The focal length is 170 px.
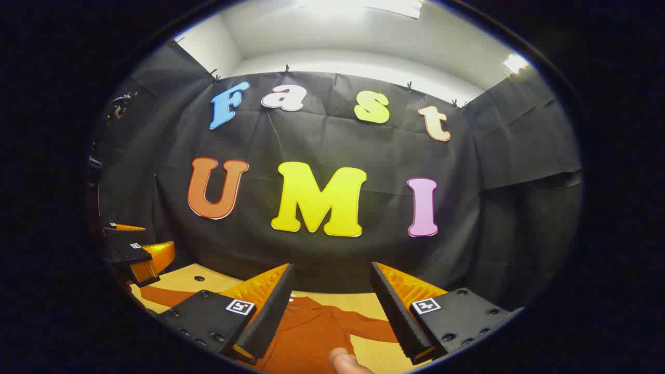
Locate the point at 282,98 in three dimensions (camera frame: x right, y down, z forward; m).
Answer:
(-0.154, -0.322, 0.420)

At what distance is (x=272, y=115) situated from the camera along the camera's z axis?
1.381 feet

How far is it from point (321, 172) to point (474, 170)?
0.571 metres

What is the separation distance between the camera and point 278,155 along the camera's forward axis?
1.412 ft

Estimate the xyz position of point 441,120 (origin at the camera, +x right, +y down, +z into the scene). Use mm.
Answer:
(421, -312, 490)

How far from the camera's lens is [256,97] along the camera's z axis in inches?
15.59

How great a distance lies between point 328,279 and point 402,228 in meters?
0.281

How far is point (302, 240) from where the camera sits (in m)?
0.420

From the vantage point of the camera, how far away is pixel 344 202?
44.2 cm

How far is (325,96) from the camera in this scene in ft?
1.510

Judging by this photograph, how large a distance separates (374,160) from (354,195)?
0.130m

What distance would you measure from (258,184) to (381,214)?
35.3 cm

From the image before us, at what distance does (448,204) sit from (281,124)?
0.618 metres

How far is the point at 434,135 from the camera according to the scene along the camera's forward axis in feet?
1.606

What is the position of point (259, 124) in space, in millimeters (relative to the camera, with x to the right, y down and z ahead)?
(-214, -219, 415)

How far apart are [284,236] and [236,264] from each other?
0.195 meters

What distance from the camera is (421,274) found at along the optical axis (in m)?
0.475

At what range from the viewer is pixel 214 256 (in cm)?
37.3
